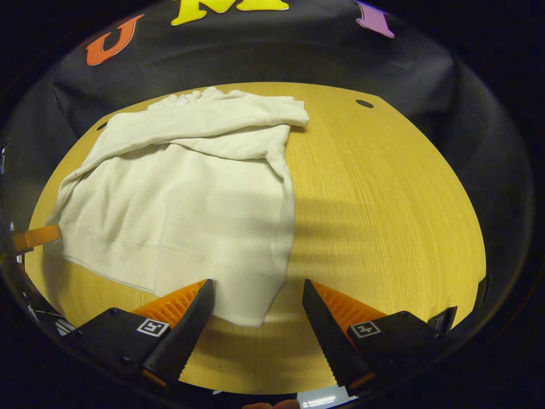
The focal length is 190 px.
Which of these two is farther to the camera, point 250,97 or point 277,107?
point 250,97

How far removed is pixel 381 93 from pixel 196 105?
0.643 metres

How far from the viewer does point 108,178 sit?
0.590ft

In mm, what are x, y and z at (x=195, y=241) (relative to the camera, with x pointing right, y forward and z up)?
(-73, 159, -40)

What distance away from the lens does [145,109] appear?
0.401m

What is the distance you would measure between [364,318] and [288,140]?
26.8 cm

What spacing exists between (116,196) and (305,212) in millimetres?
239

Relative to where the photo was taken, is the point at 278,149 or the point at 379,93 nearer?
the point at 278,149

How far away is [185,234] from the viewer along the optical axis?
160 mm

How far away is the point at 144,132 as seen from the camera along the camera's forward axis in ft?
0.816

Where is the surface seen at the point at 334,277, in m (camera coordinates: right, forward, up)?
(0.058, 0.149, -0.075)

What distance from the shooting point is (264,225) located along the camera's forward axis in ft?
0.577

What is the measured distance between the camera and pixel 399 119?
1.244 feet

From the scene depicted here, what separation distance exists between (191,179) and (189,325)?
17.6 centimetres

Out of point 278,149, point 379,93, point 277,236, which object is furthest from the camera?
point 379,93

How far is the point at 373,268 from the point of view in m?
0.153

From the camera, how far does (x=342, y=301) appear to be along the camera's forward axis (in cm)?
10.2

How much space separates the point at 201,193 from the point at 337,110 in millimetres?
368

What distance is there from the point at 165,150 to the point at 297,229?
0.218 m

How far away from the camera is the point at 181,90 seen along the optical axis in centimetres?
46.9

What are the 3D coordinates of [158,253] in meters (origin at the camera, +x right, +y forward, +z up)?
(-0.110, 0.146, -0.054)

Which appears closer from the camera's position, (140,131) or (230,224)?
(230,224)

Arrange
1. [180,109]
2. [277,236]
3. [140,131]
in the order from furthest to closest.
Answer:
[180,109] > [140,131] > [277,236]
